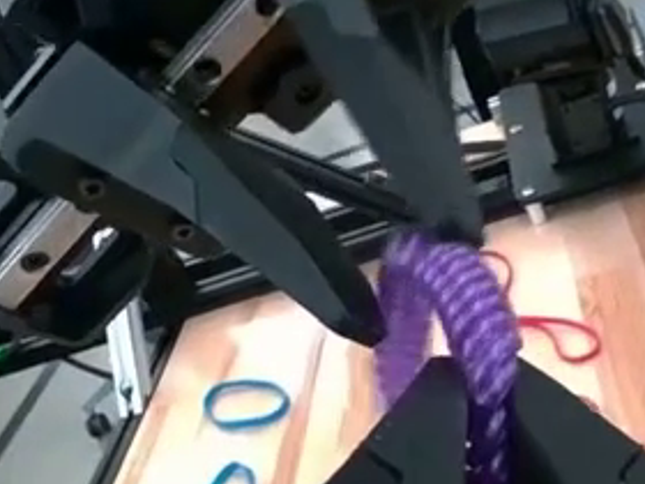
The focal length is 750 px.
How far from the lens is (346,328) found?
0.12m

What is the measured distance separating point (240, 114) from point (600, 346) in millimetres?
297

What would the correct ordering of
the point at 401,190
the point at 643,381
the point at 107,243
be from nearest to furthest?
the point at 401,190 → the point at 107,243 → the point at 643,381

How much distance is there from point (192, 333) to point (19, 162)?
0.49m

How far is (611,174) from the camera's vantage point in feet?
1.68

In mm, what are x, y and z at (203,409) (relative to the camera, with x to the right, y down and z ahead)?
(-81, 116, 528)

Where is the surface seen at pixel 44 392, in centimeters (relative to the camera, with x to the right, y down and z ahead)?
(-89.3, 49.2, 252.7)

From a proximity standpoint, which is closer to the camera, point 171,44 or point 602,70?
point 171,44

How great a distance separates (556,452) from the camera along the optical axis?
0.234ft

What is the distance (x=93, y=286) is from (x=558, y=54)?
0.37m

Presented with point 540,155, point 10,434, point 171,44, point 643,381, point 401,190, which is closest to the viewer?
point 401,190

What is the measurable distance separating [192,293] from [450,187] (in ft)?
1.81

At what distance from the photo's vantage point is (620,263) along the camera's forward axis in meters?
0.45

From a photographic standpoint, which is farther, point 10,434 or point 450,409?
point 10,434

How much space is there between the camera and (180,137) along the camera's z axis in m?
0.14

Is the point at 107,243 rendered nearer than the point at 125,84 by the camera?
No

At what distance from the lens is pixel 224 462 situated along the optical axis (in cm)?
47.3

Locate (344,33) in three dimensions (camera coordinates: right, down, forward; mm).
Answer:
(4, -35, 126)

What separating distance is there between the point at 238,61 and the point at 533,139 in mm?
462

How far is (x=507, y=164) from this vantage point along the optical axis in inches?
22.93

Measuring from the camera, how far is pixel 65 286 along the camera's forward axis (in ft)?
0.65

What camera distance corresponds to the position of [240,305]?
629 millimetres
